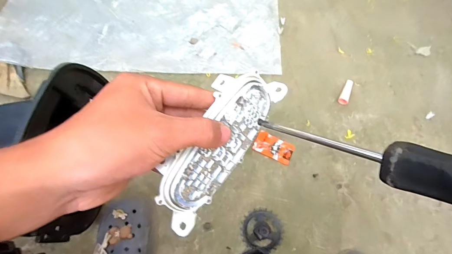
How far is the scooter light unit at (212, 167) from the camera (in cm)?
22.4
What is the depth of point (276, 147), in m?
0.636
